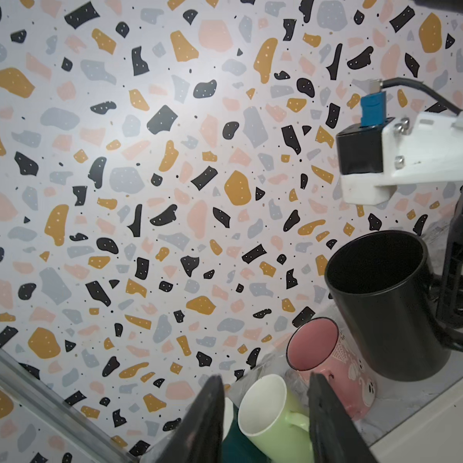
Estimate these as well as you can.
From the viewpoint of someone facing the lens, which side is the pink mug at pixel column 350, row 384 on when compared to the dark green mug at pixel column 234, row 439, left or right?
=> left
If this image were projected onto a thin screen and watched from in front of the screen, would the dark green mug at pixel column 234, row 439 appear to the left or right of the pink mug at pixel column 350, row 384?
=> left
